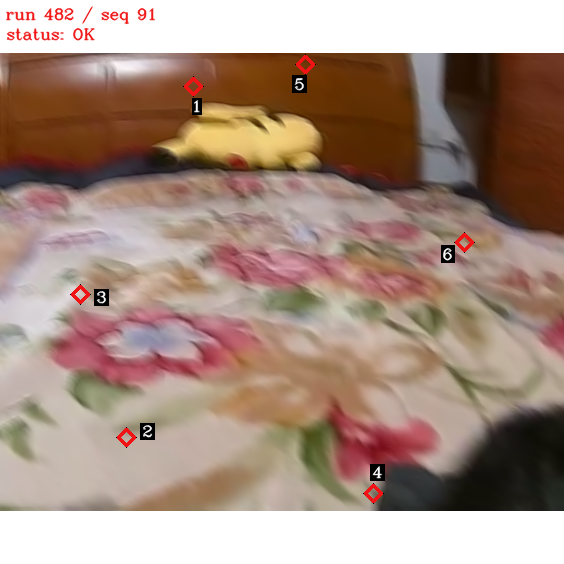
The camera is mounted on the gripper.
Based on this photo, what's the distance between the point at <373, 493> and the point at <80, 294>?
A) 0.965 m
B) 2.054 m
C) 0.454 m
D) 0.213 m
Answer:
C) 0.454 m
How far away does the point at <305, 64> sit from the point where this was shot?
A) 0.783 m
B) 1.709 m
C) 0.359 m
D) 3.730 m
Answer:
B) 1.709 m
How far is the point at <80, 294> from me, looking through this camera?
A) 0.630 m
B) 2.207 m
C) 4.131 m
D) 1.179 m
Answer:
A) 0.630 m
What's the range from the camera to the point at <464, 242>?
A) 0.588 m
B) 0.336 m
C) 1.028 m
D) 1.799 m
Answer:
C) 1.028 m
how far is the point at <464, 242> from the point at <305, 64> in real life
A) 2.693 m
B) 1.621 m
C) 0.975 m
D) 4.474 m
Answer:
C) 0.975 m
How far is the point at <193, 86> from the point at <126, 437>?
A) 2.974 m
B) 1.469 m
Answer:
B) 1.469 m
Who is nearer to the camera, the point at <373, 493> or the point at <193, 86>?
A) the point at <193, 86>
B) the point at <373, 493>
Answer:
B) the point at <373, 493>
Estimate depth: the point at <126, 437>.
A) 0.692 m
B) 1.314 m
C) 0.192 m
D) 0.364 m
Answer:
D) 0.364 m
